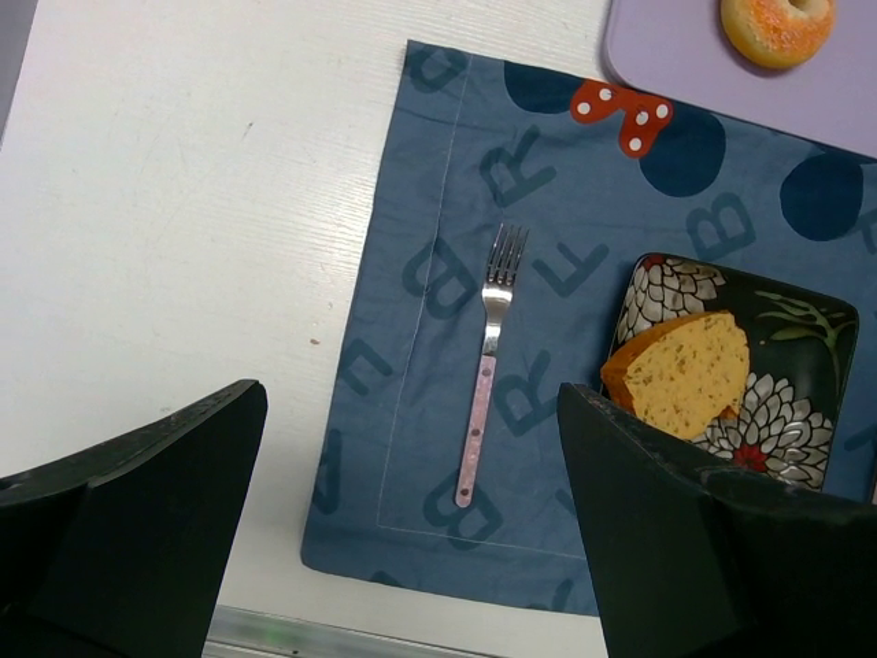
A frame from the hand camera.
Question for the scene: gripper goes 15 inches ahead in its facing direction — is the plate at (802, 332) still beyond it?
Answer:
Nope.
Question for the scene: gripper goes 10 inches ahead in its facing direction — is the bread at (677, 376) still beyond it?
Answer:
Nope.
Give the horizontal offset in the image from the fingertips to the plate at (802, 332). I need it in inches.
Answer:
11.8 inches to the right.
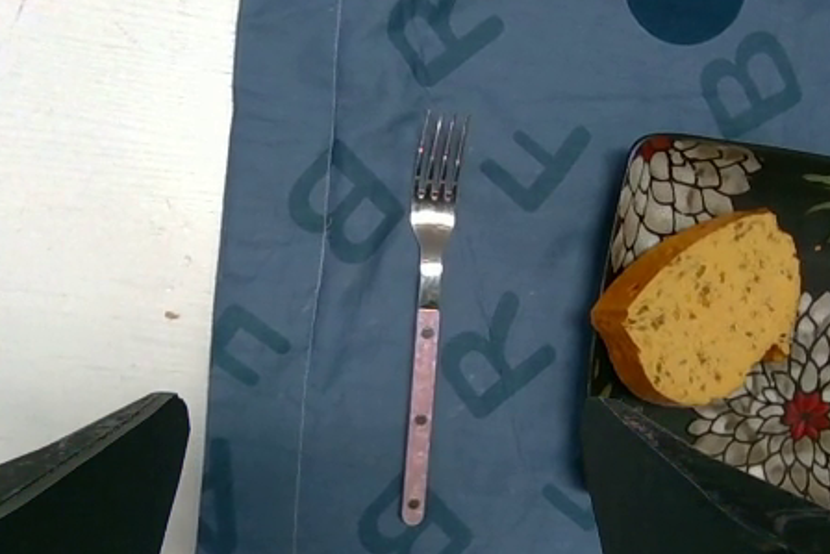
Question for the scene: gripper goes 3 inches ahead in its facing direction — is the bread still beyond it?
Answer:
Yep.
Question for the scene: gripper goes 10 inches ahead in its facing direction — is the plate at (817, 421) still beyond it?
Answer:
Nope.
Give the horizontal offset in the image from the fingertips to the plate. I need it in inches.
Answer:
9.4 inches to the right.
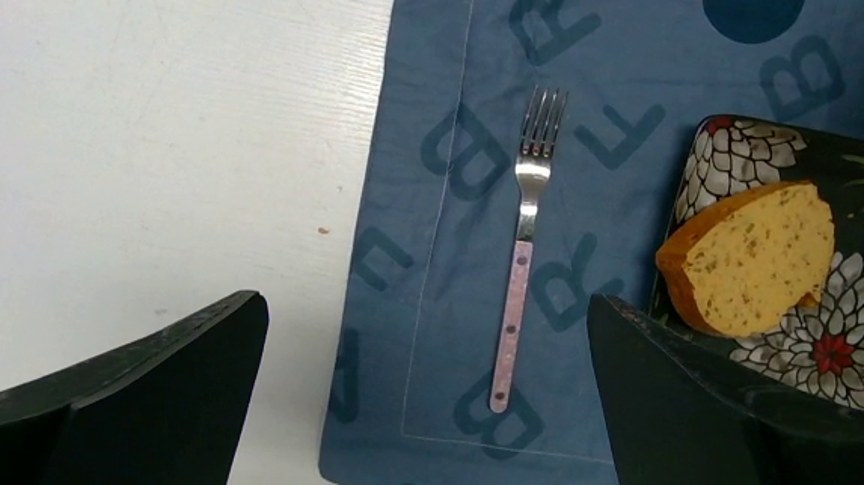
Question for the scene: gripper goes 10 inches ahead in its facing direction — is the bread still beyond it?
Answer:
Nope.
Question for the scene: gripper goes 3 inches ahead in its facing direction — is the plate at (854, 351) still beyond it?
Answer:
Yep.
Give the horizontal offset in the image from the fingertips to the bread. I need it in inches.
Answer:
7.5 inches to the right.
